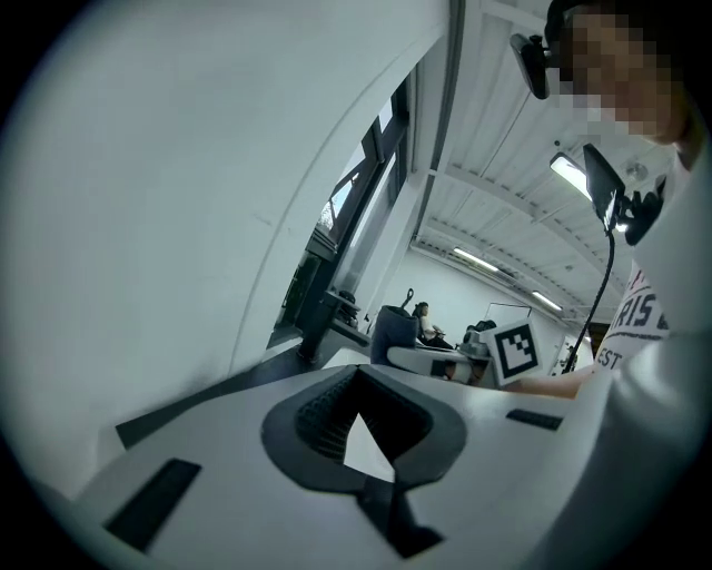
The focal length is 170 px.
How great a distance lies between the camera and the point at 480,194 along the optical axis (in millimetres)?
2088

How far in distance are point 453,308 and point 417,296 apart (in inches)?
40.82

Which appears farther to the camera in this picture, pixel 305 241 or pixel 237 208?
pixel 305 241

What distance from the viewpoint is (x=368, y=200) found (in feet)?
3.89

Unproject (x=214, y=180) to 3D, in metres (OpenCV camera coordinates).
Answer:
(-0.157, -0.114, 0.134)

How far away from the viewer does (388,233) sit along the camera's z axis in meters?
1.99

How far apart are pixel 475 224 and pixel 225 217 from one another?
12.949 feet

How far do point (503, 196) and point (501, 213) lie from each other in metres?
0.65

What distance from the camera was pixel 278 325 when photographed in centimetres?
114.6

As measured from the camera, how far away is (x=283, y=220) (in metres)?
0.26

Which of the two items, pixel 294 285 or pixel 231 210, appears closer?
pixel 231 210

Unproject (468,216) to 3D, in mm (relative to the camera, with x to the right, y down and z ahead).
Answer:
(2186, -1318, 2786)

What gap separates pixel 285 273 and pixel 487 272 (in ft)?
16.52

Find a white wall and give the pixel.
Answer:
(200, 200)

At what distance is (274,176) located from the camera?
0.20m

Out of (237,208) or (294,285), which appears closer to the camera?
(237,208)

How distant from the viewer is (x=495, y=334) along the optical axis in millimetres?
149

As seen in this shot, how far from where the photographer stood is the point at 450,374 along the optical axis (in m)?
0.17
